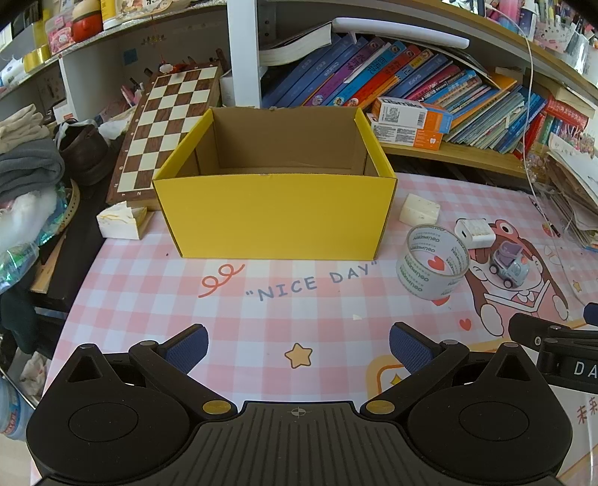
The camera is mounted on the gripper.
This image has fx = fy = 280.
1. point [480, 338] or point [199, 469] nearer to camera
point [199, 469]
2. How much depth separates point [289, 350] from point [250, 284]?
0.05 m
3. Point [448, 184]: less than 0.7 m from camera? Answer yes or no.
yes
